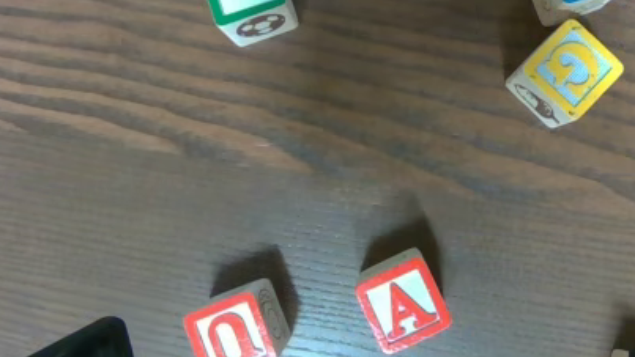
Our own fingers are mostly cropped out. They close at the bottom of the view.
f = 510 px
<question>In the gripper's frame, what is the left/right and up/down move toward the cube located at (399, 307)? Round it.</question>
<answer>right: 1 centimeter; down: 6 centimeters</answer>
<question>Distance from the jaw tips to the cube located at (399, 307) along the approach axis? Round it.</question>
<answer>about 8 centimeters</answer>
